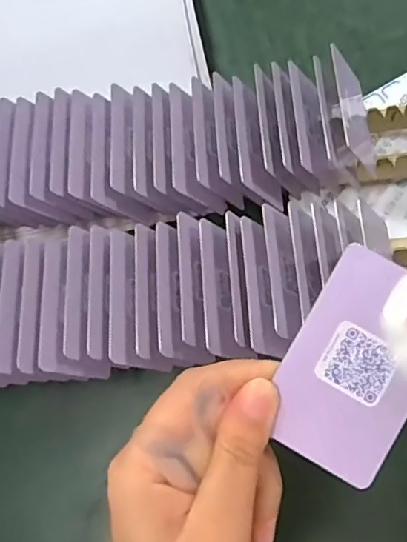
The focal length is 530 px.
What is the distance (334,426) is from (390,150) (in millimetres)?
268

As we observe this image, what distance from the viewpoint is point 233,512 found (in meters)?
0.193

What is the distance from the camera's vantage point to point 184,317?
315 millimetres

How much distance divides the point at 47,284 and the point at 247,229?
12.7 centimetres

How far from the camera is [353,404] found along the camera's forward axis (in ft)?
0.692

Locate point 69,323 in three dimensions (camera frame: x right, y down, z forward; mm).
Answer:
(-78, 31, 324)

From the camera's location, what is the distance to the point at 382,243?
1.140 ft

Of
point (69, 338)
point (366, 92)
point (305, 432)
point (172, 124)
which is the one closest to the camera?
point (305, 432)

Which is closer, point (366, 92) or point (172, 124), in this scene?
point (172, 124)

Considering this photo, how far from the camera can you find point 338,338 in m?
0.213

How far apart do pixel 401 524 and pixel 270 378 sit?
19.6 cm

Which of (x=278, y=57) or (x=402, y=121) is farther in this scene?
(x=278, y=57)

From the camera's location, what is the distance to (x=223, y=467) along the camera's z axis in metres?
0.198

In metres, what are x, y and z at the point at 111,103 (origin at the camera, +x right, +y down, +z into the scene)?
(-0.063, -0.117, 0.379)

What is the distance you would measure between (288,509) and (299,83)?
28.3 centimetres

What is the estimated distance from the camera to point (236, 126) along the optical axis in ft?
1.156

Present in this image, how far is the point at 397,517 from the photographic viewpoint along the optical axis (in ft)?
1.095

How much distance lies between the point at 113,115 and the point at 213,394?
0.783ft

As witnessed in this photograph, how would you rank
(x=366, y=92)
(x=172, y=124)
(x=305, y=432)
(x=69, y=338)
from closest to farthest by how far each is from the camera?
(x=305, y=432)
(x=69, y=338)
(x=172, y=124)
(x=366, y=92)

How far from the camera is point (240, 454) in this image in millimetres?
199

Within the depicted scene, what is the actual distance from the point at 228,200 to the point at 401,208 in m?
0.145

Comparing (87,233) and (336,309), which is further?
(87,233)

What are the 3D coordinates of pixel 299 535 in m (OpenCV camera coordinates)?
(0.061, 0.167, 0.331)
